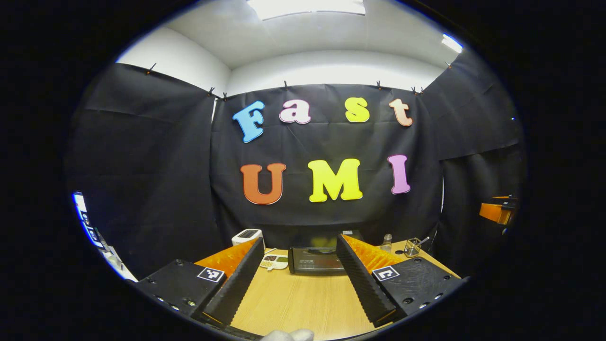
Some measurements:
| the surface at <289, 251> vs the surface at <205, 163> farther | surface at <205, 163> |
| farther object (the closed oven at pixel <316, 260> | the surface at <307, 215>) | surface at <307, 215> |
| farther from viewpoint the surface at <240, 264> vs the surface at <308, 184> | surface at <308, 184> |
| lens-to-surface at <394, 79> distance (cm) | 91 |
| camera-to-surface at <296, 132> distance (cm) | 97 |
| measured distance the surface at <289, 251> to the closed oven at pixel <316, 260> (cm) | 12 |
